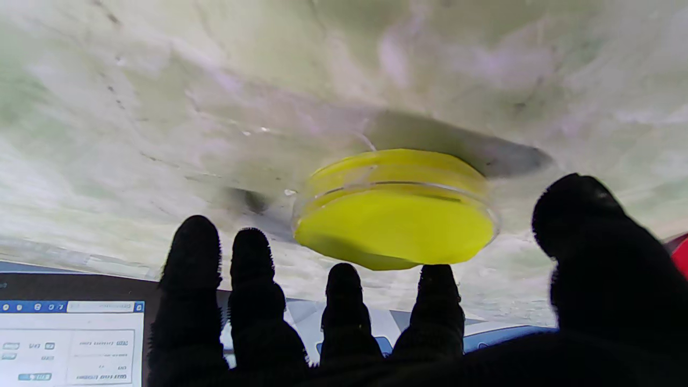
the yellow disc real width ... 2.6 in
